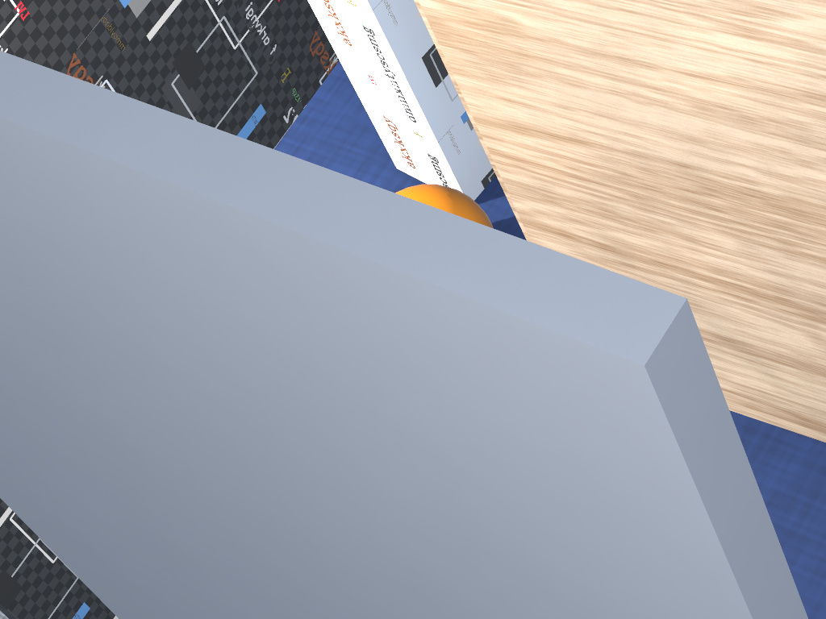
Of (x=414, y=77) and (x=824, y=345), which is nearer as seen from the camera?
(x=824, y=345)

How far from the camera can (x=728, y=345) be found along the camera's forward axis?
0.96 meters

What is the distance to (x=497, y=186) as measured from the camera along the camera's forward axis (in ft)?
3.76

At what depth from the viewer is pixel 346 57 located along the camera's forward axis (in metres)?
1.09

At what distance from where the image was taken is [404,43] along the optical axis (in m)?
1.04

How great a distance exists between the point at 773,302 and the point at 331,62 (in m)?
0.80

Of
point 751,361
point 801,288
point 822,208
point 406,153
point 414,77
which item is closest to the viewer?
point 822,208

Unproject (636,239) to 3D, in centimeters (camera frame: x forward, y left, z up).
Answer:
(92.0, -9.9, 3.1)

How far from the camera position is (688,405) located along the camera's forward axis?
503 mm

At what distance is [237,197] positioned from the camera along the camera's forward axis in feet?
1.79

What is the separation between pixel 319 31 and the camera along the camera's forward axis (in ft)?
5.32

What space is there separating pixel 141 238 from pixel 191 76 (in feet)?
3.02

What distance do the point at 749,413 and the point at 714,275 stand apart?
0.12 m

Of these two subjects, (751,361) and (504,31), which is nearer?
(504,31)

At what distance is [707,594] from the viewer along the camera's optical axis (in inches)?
23.14

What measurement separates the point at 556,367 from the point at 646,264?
434 millimetres

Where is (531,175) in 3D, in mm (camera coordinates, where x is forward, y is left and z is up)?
(921, -53, 60)

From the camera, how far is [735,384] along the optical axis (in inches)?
39.10

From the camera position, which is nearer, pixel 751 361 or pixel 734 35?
pixel 734 35

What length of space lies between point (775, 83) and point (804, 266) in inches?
4.91

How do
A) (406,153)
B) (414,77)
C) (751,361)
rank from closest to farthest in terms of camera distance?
(751,361) → (414,77) → (406,153)

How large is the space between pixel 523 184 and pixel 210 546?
0.704ft

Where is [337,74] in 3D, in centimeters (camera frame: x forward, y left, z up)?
(123.4, 4.5, 14.0)
